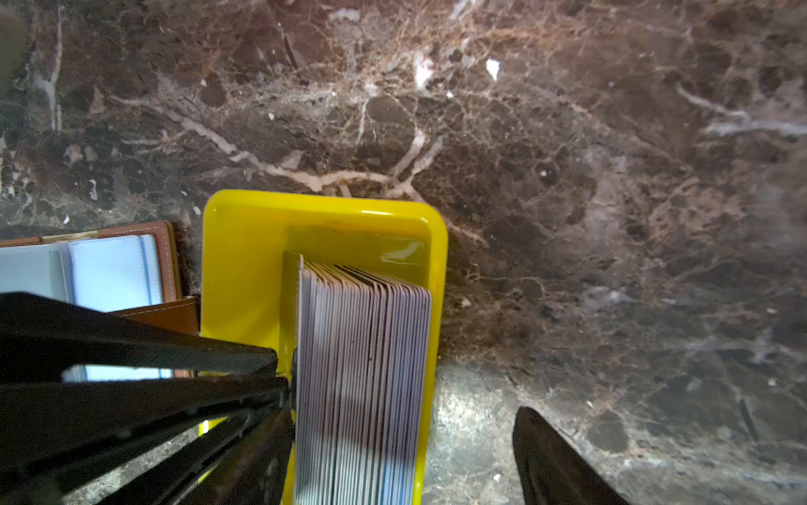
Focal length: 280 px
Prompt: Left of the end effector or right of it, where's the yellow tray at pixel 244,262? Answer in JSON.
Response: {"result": "left"}

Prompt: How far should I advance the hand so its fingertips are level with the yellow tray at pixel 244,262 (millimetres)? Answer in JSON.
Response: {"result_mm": 49}

